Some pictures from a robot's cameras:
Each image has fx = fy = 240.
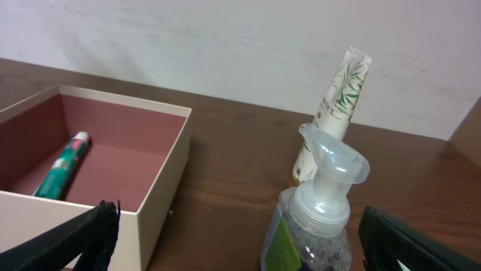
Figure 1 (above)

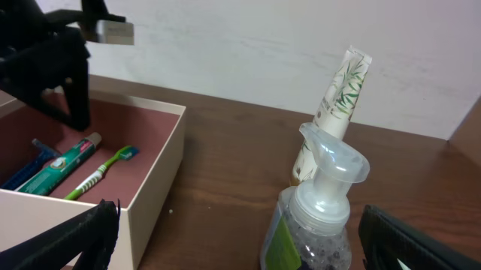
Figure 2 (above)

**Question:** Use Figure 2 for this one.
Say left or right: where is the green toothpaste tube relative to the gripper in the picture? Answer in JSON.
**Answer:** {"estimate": "left"}

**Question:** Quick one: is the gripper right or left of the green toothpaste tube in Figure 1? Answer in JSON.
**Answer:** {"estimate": "right"}

